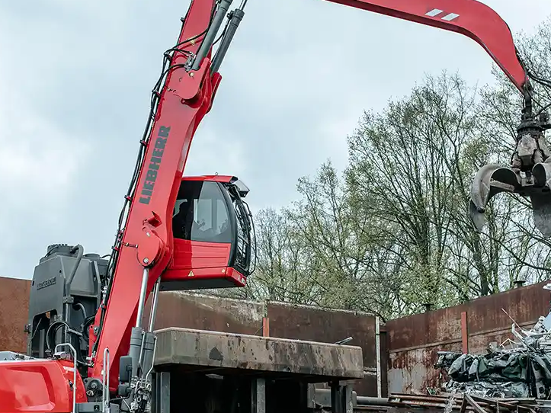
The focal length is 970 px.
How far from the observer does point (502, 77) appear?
27626mm

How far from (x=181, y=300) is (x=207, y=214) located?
7.94 metres

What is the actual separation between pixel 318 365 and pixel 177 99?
220 inches

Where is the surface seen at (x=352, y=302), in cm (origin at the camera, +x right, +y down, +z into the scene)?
(233, 292, 2941)

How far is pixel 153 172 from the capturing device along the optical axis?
1015 cm

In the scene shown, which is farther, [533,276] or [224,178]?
[533,276]

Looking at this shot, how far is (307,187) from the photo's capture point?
34351 mm

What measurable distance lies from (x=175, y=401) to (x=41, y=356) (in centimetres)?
447

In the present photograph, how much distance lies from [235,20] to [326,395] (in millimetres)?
8067

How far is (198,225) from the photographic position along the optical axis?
1010 centimetres

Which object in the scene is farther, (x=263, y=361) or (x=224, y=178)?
(x=263, y=361)

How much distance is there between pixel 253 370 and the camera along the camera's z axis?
13.7 metres

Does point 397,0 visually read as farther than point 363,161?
No

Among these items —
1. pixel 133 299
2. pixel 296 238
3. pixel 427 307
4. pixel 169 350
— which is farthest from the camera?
pixel 296 238

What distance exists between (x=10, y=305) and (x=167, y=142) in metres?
7.47

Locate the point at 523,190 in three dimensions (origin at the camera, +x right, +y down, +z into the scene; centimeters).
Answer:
(262, -16, 1033)

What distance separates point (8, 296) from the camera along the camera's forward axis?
54.0 feet

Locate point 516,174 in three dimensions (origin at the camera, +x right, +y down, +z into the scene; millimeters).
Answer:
(2526, -331, 10244)

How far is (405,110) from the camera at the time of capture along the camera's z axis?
104 feet

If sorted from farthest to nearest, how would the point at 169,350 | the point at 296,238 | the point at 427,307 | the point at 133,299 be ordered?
1. the point at 296,238
2. the point at 427,307
3. the point at 169,350
4. the point at 133,299

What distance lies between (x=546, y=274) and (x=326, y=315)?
10.4 meters

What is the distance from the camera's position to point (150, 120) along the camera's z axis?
1048 centimetres

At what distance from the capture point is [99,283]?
1045 cm
